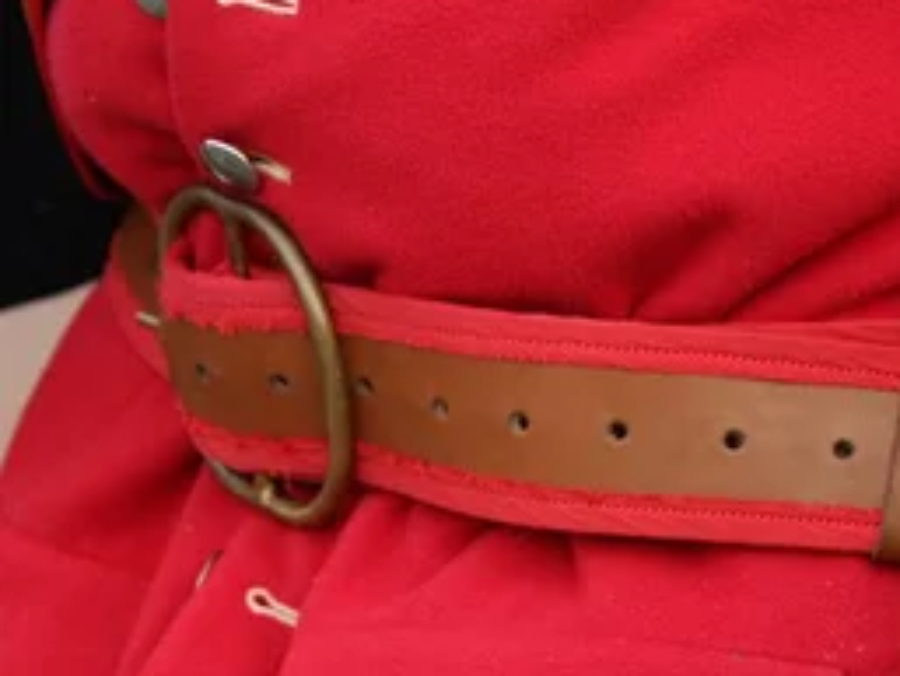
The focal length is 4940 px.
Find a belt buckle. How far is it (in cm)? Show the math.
Pixel: (320, 341)
Edges: (236, 201), (327, 520)
Apparent size = sqrt((327 - 236)^2 + (520 - 201)^2) = 332 px
Actual size ≈ 10.7 cm
Depth = focal length * actual size / apparent size = 4940 * 10.7 / 332 = 159.2 cm
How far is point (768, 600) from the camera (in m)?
1.54
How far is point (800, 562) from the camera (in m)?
1.54
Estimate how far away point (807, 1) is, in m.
1.53
